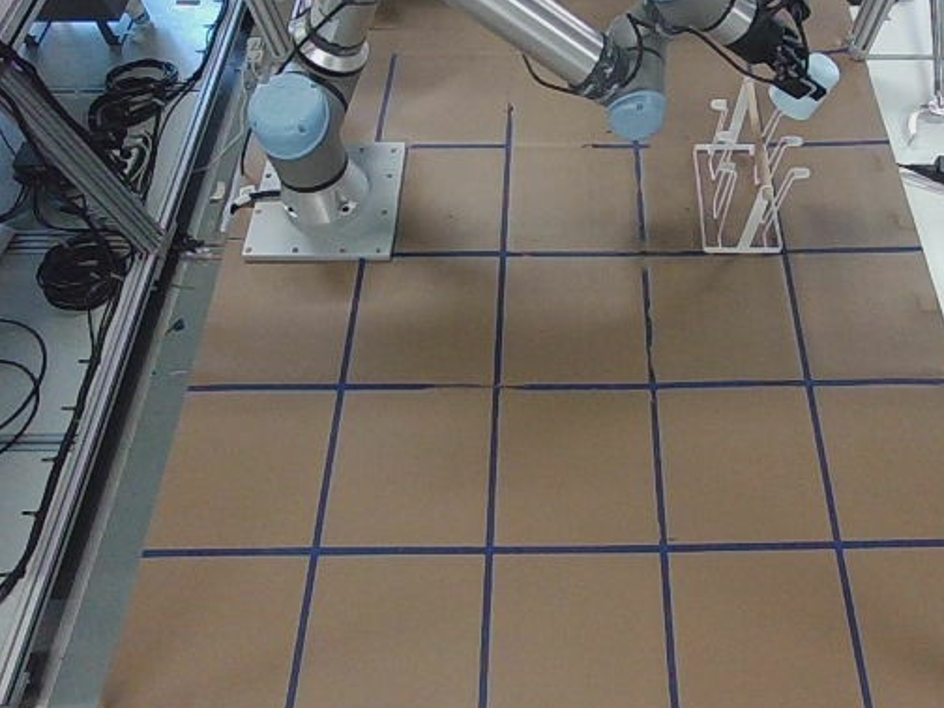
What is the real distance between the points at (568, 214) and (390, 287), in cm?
33.1
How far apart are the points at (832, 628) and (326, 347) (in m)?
0.827
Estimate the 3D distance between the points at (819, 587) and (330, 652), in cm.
64.2
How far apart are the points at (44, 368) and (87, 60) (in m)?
1.148
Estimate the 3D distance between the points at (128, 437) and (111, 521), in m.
0.221
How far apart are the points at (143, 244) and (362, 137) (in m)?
1.058
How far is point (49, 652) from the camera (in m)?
1.611
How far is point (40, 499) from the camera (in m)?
1.631
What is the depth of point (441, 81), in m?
1.379
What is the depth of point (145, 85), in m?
2.274
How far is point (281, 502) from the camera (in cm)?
97.8
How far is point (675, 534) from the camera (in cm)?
95.1
